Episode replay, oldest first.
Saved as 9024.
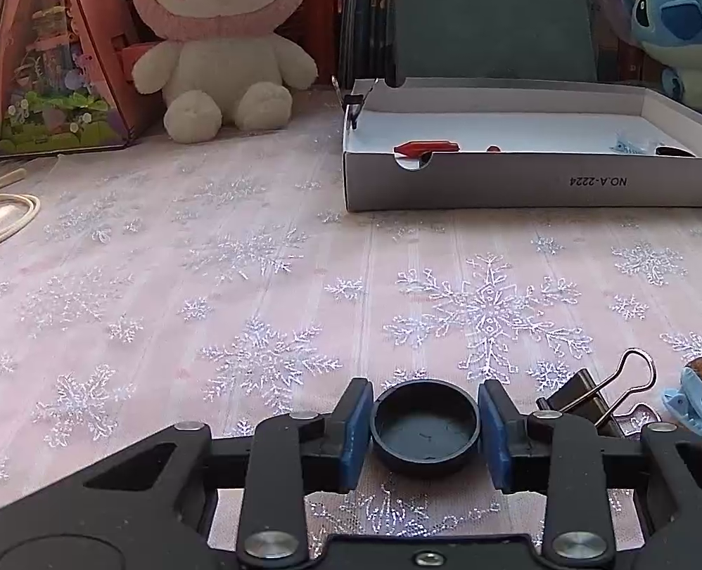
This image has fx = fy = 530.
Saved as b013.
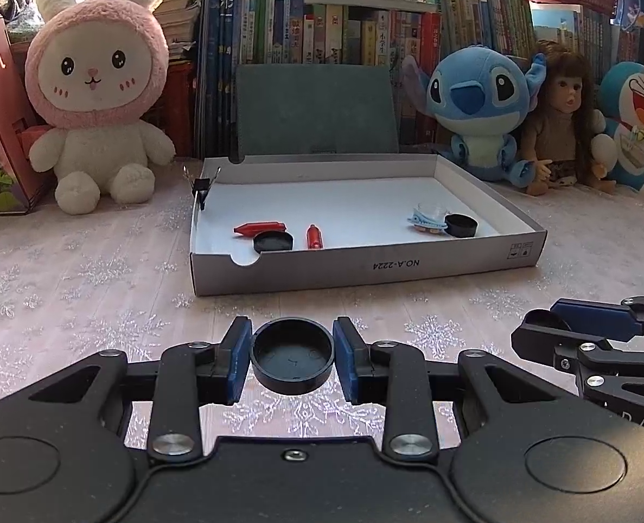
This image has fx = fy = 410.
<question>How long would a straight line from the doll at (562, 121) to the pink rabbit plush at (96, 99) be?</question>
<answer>62.9 cm</answer>
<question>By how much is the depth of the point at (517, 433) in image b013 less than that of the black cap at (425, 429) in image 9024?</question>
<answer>9.2 cm</answer>
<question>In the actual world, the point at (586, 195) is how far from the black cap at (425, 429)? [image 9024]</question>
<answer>19.7 cm</answer>
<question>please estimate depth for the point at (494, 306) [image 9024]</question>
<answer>21.7 cm</answer>
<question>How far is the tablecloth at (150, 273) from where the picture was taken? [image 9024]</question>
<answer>25.1 cm</answer>
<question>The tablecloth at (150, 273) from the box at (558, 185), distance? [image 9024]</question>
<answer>22.6 cm</answer>
